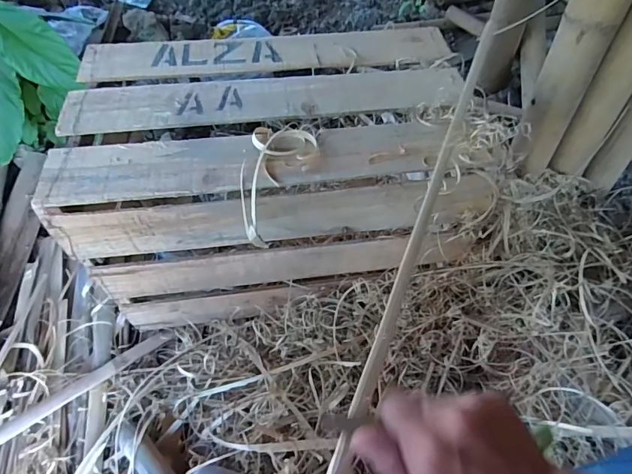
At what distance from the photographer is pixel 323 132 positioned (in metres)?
0.570

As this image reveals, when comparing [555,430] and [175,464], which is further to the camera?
[175,464]

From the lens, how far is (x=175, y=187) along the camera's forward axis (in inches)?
20.30

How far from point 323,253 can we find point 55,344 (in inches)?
20.32

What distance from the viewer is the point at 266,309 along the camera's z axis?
28.96 inches

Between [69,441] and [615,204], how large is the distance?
1180 mm

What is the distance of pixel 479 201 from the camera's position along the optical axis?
57.3 centimetres

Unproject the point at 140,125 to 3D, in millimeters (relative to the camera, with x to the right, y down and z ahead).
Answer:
(-240, -152, 574)

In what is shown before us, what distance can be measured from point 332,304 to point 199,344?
25.0 cm

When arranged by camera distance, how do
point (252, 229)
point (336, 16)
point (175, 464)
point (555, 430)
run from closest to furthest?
point (252, 229) → point (555, 430) → point (175, 464) → point (336, 16)

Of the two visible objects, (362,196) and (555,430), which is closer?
(362,196)

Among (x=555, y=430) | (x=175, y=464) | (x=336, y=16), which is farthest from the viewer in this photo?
(x=336, y=16)

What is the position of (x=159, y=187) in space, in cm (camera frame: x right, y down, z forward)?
(-19.2, -6.1, 51.6)

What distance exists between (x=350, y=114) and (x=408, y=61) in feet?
0.561

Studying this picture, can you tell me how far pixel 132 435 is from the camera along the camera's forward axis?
671 millimetres

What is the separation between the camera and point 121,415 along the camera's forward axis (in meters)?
0.678

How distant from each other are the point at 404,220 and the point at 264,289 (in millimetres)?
290

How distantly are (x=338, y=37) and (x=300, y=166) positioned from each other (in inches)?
11.77

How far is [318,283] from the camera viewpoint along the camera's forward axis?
28.81 inches

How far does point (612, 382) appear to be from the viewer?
2.067 ft

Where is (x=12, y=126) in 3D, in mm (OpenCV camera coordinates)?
(-619, -226, 856)

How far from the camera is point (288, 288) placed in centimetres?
72.9

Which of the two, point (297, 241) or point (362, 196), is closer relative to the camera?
point (362, 196)
